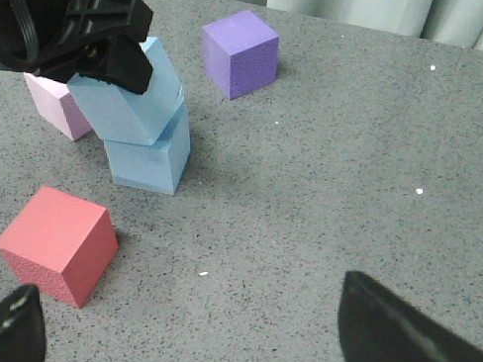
Suppose the wrist-camera picture is spun 180 degrees. Of the purple matte foam cube at (x=240, y=42) or the orange block at (x=58, y=246), which ends up closer to the image's bottom? -> The purple matte foam cube
Does the pale blue block at (x=123, y=116) sit sideways between the purple matte foam cube at (x=240, y=42) and the image's right edge? -> No
Using screen coordinates where y increases downward, is the dy needed to move a cursor from the orange block at (x=58, y=246) to the pale blue block at (x=123, y=116) positive or negative? -> Negative
From the camera's view, which side of the orange block at (x=58, y=246), right or left, is farther from the gripper? -> Left
Suppose the arm on whichever side of the frame is closer handles the orange block at (x=58, y=246). Is that the right-side arm? -> No
A bar sliding in from the right side of the image would reach which one last, the pale blue block at (x=123, y=116) or the purple matte foam cube at (x=240, y=42)? -> The pale blue block
